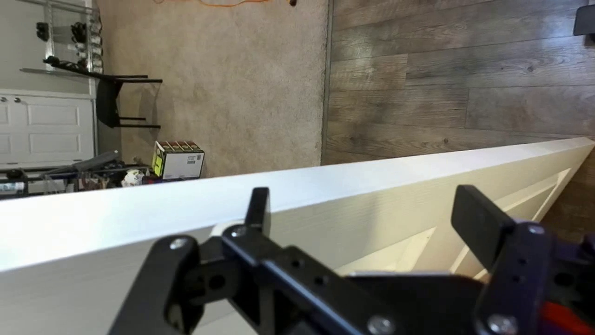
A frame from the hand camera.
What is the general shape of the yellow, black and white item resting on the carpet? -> Box-shaped
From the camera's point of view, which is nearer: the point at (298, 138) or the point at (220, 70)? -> the point at (298, 138)
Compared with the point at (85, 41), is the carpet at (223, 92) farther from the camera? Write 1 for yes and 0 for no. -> 0
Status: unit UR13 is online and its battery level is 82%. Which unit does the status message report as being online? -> The status message reports that unit UR13 is online.
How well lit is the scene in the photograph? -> The scene is lit well enough for the floor and the door to be seen clearly.
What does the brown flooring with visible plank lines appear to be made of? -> The brown flooring appears to be made of wood or a wood-look laminate.
